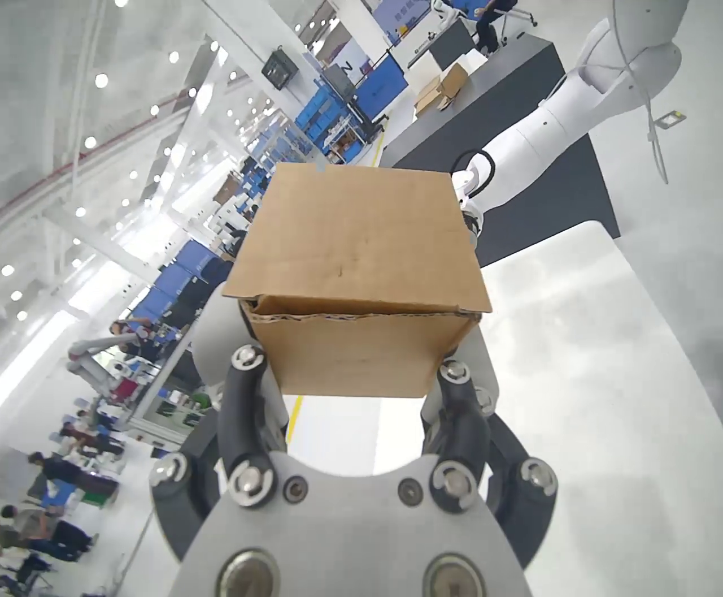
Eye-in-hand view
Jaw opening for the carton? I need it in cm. ~8.0 cm
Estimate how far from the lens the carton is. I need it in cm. ~8.5 cm
